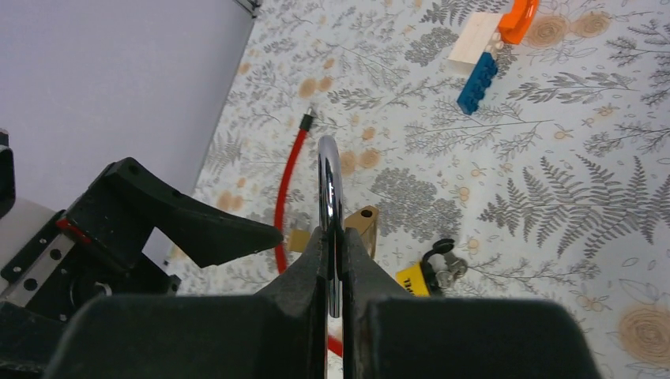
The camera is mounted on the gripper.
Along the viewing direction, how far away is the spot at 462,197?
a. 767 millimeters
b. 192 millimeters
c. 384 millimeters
c

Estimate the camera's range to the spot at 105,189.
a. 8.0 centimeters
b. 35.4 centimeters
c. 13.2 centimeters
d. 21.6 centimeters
d

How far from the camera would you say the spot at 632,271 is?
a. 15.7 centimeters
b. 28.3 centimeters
b

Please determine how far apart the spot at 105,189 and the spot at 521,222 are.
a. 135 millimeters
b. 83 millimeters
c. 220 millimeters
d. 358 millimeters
d

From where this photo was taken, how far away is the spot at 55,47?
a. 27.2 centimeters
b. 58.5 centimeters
b

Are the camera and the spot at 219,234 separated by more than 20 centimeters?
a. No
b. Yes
b

